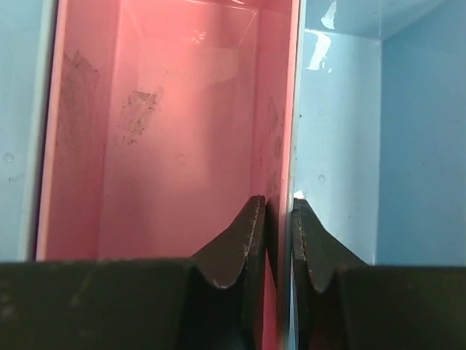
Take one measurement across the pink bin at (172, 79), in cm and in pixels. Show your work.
Actual size ≈ 7.8 cm
Edges: (52, 85), (291, 100)
Apparent size = √((291 - 52)² + (100 - 85)²) = 239 px
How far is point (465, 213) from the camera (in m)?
0.166
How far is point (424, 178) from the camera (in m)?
0.193
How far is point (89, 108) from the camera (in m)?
0.154
